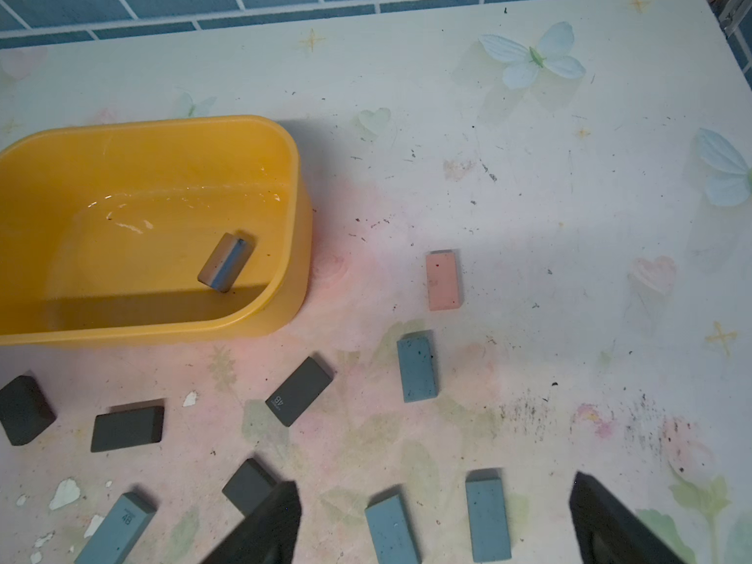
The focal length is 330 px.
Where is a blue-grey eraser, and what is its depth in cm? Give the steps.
Location: (100, 558)
Edges: (98, 526), (131, 549)
Size in the image = sqrt((131 - 98)**2 + (549 - 526)**2) = 40 px
Actual size ~ 2.8 cm
Distance = focal length * actual size / size in the image = 330 * 2.8 / 40 = 23.1 cm
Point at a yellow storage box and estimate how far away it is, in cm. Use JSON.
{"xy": [97, 215], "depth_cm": 30.8}
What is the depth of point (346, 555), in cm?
22.5
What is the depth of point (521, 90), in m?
0.352
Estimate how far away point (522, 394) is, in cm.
25.4
